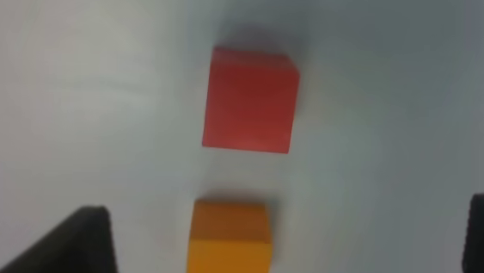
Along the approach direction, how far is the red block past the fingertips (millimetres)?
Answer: 118 mm forward.
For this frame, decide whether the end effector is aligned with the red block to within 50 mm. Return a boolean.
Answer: True
